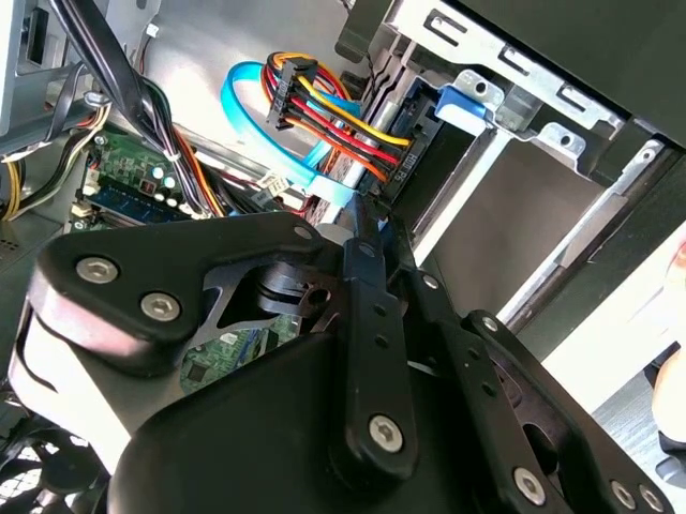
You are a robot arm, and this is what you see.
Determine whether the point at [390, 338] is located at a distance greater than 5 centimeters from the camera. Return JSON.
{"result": true}

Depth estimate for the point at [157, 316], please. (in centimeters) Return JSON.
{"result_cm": 6.8}

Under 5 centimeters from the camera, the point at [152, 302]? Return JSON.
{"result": false}

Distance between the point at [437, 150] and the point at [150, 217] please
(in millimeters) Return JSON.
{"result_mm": 218}

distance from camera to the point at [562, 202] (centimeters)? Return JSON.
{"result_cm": 18.7}

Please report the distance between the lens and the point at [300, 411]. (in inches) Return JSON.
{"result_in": 2.7}

